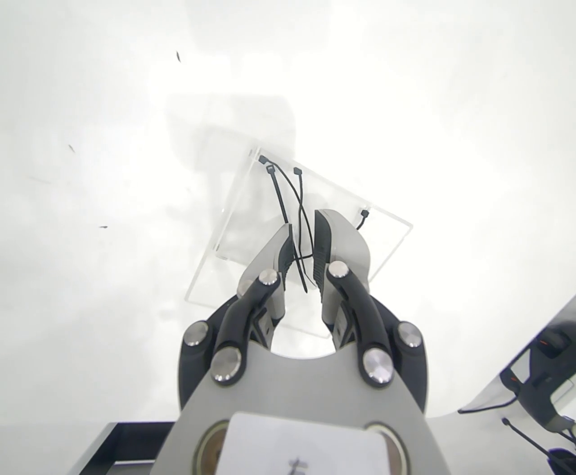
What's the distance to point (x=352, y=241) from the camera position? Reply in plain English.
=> The camera is 9.9 cm from point (x=352, y=241).
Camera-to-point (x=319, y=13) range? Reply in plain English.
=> I'd say 10.1 cm.
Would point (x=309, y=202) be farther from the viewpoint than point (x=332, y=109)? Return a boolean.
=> True
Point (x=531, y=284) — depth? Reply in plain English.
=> It's roughly 20.7 cm from the lens.
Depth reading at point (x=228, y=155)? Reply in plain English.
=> I'd estimate 12.3 cm.
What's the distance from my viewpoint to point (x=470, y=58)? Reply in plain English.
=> Its depth is about 11.7 cm.
